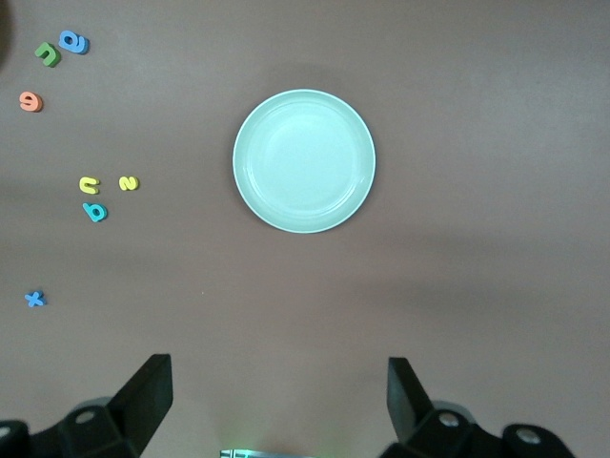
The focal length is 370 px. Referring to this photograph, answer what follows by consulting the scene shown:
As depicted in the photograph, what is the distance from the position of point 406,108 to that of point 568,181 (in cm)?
26.7

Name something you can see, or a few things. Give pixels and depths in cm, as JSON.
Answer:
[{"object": "green plate", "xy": [305, 161], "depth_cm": 53.5}]

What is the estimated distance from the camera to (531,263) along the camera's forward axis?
0.572 m

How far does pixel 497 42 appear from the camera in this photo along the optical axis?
1.631ft

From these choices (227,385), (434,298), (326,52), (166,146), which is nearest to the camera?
(326,52)

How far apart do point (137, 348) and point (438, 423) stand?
625 millimetres

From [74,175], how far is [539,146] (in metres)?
0.687

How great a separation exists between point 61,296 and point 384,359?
542 millimetres

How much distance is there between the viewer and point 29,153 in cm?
54.1

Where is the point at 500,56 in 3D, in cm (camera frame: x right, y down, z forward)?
(26.5, -23.8, 50.1)

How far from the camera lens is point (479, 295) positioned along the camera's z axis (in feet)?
1.919

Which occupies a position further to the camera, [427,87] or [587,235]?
[587,235]

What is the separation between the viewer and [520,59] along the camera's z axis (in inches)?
19.76

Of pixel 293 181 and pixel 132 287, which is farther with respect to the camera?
pixel 132 287

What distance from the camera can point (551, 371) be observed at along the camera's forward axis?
61.6cm

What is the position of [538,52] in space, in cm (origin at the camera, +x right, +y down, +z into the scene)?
(31.5, -24.4, 49.9)

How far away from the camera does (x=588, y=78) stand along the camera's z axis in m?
0.506

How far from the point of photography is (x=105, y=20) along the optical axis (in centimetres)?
49.6
